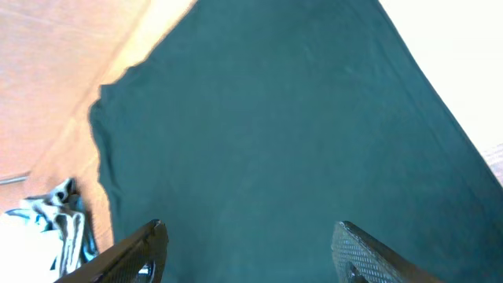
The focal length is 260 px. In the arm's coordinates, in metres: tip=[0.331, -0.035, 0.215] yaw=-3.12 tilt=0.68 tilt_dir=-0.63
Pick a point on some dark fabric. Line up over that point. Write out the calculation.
Dark fabric: pixel (277, 130)
Where the gripper would land: (358, 166)
Offset right in the picture ≈ -0.102 m
Offset up in the picture ≈ 0.039 m
Picture right, in the arm's axes = (cos(yaw), sin(yaw)) = (cos(-3.12), sin(-3.12)) = (-1.000, -0.022)
Picture up, in the arm's axes = (-sin(yaw), cos(yaw)) = (0.022, -1.000)
Move = offset right * picture right + offset up * picture up = -0.102 * (-1.000, -0.022) + 0.039 * (0.022, -1.000) = (0.103, -0.037) m
Goal = tip + move = (0.331, -0.035) + (0.103, -0.037) = (0.434, -0.072) m
Distance to move = sqrt(0.103^2 + (-0.037)^2) = 0.109 m
Lined up to begin with (within 0.02 m)? 0.109 >= 0.02, so no
